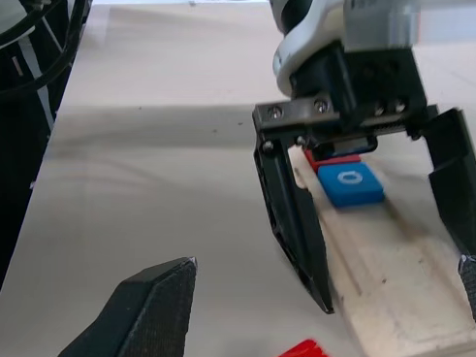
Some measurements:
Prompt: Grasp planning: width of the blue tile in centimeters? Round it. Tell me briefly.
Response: About 3 cm across.

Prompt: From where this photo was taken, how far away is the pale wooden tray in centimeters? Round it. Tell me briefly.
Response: About 17 cm from the camera.

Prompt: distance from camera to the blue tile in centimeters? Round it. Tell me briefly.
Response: The camera is 22 cm from the blue tile.

